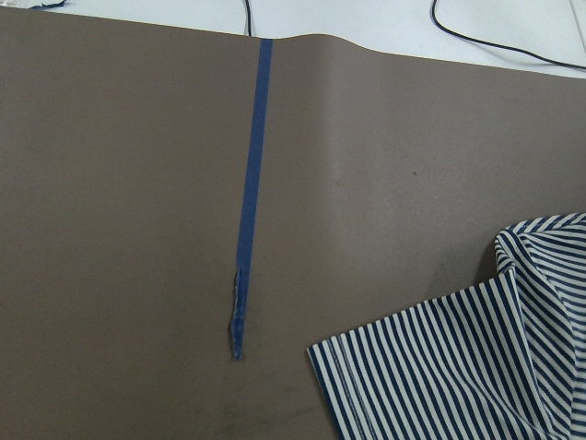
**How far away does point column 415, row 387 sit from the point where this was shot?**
about 0.261 m

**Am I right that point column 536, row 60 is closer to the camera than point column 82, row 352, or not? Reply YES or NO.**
NO

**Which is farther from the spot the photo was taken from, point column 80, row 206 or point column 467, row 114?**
point column 467, row 114

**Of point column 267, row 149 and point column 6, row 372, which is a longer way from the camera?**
point column 267, row 149

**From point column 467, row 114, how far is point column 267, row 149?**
about 0.169 m

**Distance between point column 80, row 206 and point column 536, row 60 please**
about 0.548 m

